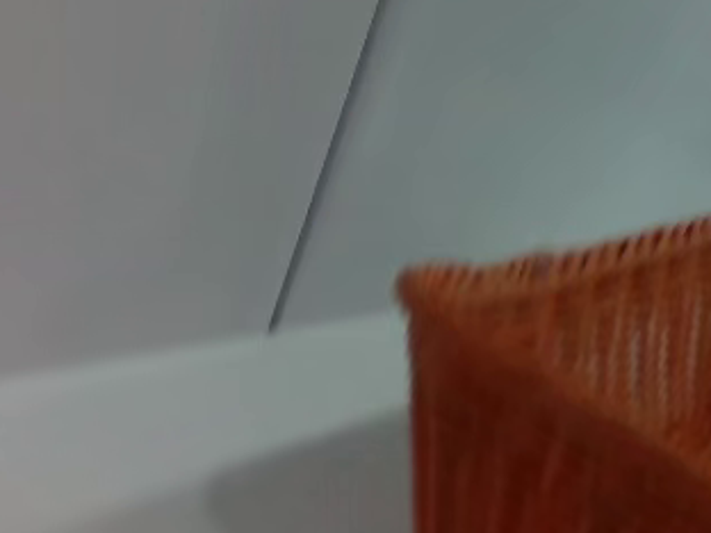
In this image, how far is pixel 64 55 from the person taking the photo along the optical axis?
1.330 feet

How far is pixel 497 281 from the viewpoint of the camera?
1.377 ft

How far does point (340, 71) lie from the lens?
0.497 meters

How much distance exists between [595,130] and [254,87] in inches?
9.34

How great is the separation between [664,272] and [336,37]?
0.484 feet

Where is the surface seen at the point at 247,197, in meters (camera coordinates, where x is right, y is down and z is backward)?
(-0.038, -0.025, -0.495)

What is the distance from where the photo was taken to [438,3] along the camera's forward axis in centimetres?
51.8

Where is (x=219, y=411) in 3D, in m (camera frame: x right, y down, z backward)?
(-0.046, 0.049, -0.476)

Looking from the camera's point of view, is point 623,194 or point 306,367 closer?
point 306,367

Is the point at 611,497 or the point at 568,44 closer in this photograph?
the point at 611,497

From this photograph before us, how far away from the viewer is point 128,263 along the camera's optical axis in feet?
1.534

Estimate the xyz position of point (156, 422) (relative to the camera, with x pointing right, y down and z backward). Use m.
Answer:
(-0.064, 0.050, -0.457)

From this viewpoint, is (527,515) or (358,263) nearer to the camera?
(527,515)

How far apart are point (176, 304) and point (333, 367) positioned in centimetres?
7.3

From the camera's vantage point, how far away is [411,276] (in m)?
0.365

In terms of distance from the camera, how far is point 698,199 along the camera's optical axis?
0.783m

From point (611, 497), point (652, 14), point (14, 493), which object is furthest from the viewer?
point (652, 14)

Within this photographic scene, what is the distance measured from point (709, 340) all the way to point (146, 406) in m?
0.228

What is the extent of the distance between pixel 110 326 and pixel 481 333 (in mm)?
178

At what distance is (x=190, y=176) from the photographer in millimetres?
468

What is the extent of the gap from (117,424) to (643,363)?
7.70 inches

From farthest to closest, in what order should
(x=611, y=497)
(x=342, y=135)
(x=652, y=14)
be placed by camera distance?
(x=652, y=14), (x=342, y=135), (x=611, y=497)

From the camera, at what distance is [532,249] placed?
26.24 inches
